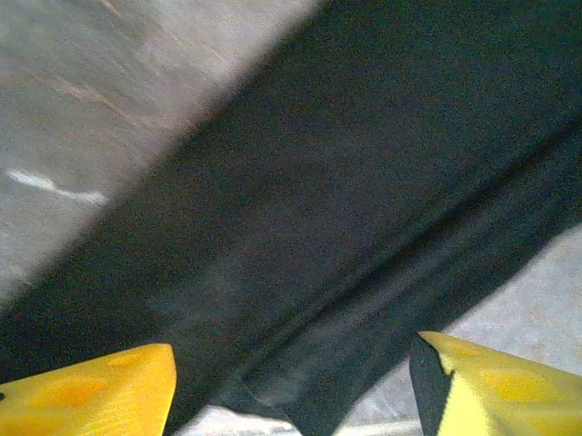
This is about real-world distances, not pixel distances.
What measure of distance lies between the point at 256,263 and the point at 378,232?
6.8 centimetres

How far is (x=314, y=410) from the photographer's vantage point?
0.241 meters

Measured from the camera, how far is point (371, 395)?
295mm

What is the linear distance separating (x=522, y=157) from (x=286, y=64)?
158 mm

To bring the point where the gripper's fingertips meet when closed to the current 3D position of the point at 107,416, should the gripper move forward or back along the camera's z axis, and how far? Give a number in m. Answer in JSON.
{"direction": "back", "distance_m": 0.031}

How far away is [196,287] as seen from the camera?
164 millimetres

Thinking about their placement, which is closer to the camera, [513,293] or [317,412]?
[317,412]

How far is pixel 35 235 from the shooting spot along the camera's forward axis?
0.125 metres

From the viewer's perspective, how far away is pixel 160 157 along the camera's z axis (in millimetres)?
129

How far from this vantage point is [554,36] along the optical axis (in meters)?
0.173

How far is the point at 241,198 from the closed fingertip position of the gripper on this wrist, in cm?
7.3

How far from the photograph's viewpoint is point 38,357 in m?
0.149

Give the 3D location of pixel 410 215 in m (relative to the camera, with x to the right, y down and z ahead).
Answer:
(0.068, -0.002, 0.195)

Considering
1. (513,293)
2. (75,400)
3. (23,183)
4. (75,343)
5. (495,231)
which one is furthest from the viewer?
(513,293)

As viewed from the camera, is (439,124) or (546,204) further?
(546,204)

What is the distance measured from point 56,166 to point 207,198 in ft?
0.172

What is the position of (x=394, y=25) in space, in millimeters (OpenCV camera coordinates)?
(42, -75, 137)

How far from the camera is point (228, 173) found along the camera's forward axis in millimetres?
142

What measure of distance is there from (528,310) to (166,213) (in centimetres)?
35.5

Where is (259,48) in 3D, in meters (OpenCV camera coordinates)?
(-0.009, -0.059, 0.124)

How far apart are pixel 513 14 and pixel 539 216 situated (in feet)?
0.468

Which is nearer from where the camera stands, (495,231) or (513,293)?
(495,231)

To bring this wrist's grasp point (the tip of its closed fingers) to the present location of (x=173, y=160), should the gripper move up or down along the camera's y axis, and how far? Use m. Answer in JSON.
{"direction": "up", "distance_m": 0.056}

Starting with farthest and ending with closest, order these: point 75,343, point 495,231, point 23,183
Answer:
point 495,231, point 75,343, point 23,183

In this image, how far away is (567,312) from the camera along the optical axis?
387 millimetres

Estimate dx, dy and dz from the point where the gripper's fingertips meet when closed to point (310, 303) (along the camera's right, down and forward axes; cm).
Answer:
(1.2, 1.3, 10.5)

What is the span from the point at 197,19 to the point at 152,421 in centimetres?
11.4
